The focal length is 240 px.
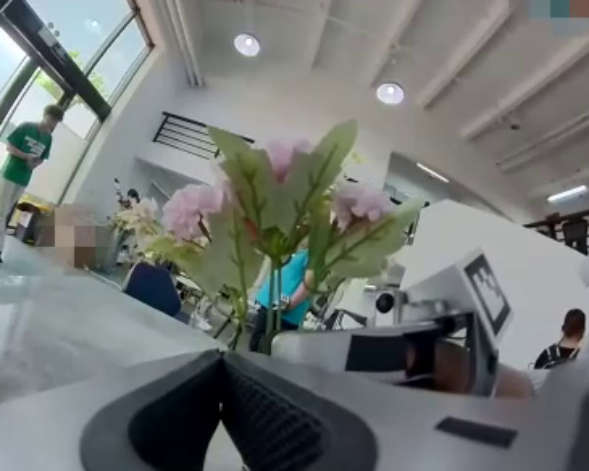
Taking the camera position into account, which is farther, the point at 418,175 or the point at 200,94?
the point at 418,175

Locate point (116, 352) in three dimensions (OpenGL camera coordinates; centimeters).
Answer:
(-38.5, -27.9, -42.4)

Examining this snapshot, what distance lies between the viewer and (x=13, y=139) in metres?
1.321

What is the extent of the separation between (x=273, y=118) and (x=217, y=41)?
8.628 feet

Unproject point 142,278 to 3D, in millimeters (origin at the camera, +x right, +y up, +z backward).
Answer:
(-854, -258, -1202)

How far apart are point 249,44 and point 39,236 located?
17.695 ft

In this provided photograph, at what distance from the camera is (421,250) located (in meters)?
5.124

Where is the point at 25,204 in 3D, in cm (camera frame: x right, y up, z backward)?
(-403.2, 49.3, -223.7)

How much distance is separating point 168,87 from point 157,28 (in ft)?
4.922

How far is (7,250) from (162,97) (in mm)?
4655

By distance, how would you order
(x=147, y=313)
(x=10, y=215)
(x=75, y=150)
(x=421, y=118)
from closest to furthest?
1. (x=147, y=313)
2. (x=10, y=215)
3. (x=75, y=150)
4. (x=421, y=118)

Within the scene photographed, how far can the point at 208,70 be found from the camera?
545.1 centimetres

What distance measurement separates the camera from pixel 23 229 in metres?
2.234

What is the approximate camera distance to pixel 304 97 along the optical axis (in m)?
5.778

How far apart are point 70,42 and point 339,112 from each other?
5.817m

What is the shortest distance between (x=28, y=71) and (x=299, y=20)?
5256 mm

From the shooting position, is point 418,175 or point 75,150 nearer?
point 75,150

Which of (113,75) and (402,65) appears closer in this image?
(113,75)

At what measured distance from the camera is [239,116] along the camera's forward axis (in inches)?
214.41

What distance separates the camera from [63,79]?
215.1cm

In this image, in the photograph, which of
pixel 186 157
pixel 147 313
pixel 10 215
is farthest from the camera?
pixel 186 157

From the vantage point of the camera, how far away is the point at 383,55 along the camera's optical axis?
15.676ft

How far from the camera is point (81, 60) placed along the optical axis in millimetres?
2375
